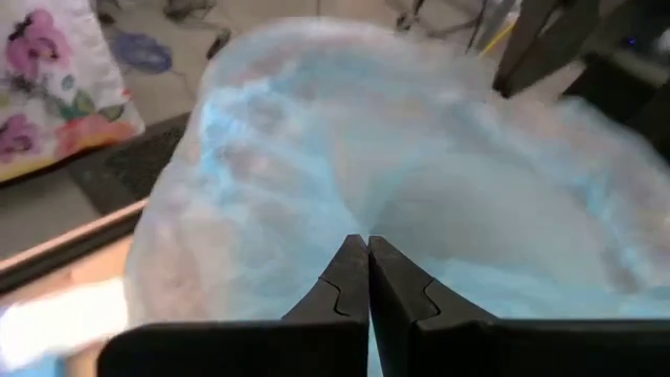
| farther item, the spot at (52, 46) vs the spot at (469, 20) | The spot at (469, 20). |
| further back: the spot at (114, 130) or the spot at (101, 248) | The spot at (114, 130). |
| larger camera distance the spot at (425, 285) or the spot at (180, 74) | The spot at (180, 74). |
